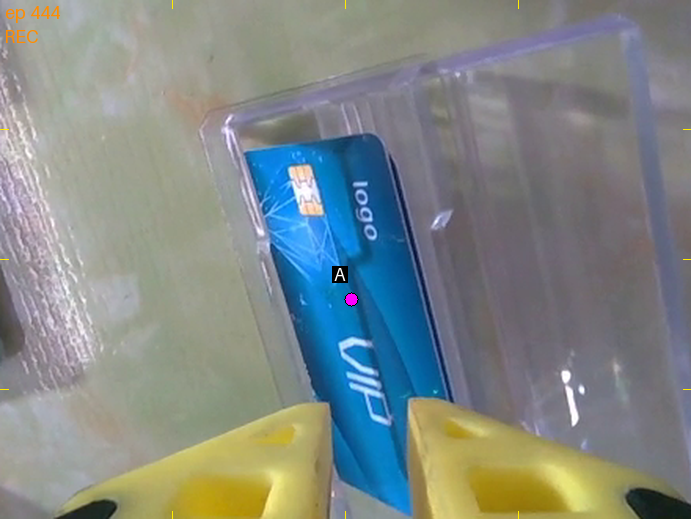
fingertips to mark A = 37 mm
